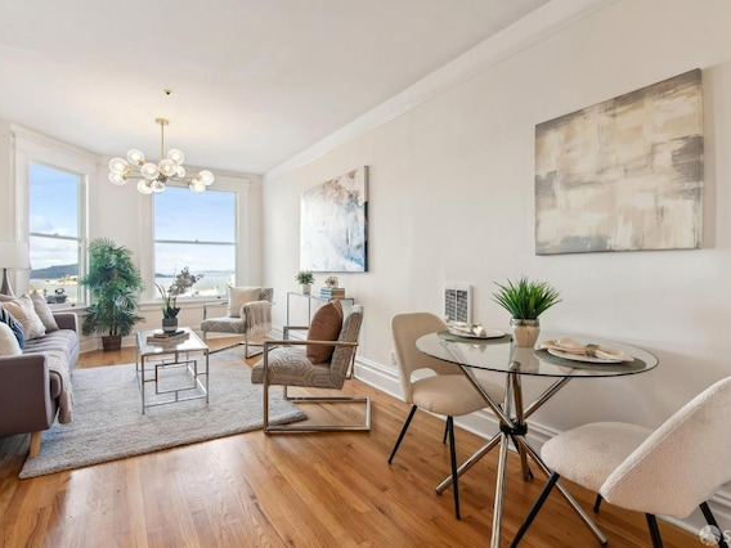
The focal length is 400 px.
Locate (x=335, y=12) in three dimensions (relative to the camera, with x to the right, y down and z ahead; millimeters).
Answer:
(-179, -1565, 2405)

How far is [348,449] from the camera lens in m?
2.55

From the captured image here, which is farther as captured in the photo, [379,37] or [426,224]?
[426,224]

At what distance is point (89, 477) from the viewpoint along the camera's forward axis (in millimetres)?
2229

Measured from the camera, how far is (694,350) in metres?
1.75

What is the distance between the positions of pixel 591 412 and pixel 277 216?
514 centimetres

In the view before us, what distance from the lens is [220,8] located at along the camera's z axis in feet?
7.79

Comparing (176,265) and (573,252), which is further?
(176,265)

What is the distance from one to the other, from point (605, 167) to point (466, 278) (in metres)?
1.14

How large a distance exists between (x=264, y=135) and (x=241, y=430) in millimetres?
3345

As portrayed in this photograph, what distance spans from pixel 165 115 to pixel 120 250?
7.61 ft

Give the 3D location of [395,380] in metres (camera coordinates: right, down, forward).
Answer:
(0.27, 0.95, 3.59)

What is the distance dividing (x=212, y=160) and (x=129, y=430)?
4187 mm

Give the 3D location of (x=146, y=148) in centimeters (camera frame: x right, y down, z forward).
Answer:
(-281, -161, 521)

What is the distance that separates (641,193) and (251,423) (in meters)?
2.78

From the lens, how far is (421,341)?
6.83ft

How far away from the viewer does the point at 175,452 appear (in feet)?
8.28

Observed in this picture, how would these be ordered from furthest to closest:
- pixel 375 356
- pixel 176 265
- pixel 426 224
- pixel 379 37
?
1. pixel 176 265
2. pixel 375 356
3. pixel 426 224
4. pixel 379 37

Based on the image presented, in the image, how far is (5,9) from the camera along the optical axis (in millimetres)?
2405

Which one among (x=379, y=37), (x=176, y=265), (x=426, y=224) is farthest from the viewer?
(x=176, y=265)

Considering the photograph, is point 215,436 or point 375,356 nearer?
point 215,436

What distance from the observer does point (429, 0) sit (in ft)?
7.53

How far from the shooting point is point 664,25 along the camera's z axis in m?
1.84
